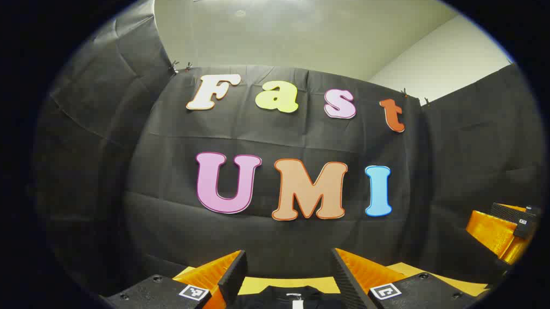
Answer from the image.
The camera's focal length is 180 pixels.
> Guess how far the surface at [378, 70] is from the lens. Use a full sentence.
The camera is separated from the surface at [378, 70] by 190.3 cm.
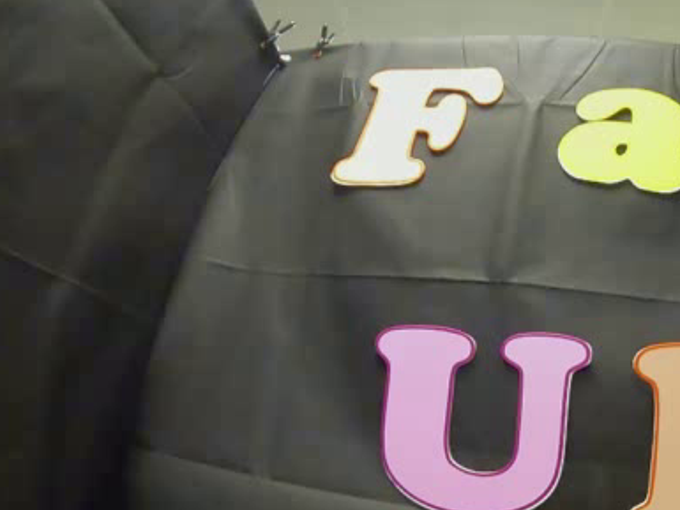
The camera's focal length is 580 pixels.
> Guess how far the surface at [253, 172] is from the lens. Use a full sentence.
The camera is separated from the surface at [253, 172] by 107.3 cm.
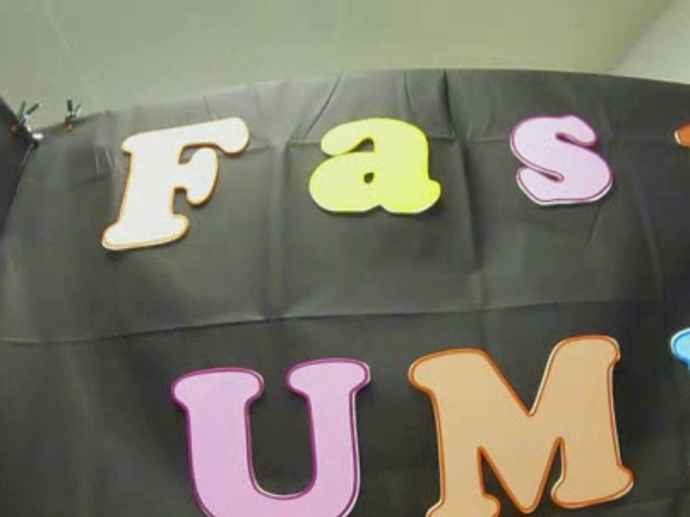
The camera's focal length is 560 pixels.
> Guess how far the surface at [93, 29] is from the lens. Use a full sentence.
The camera is separated from the surface at [93, 29] by 192.5 cm.
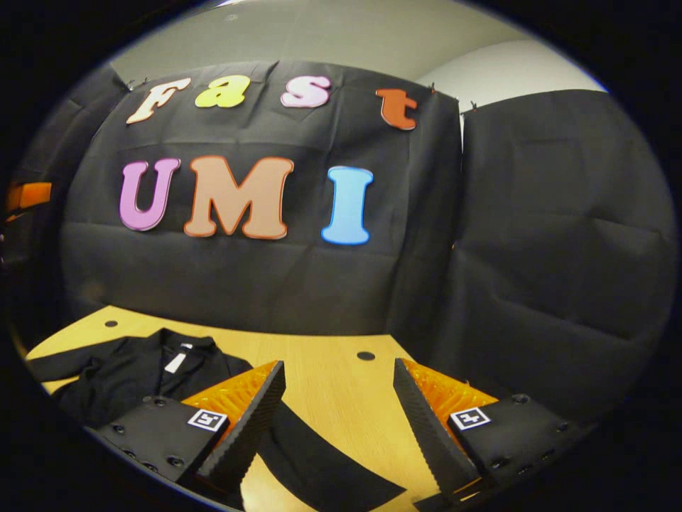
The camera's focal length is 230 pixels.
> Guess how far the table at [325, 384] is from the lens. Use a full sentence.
The camera is separated from the table at [325, 384] by 46.3 cm.
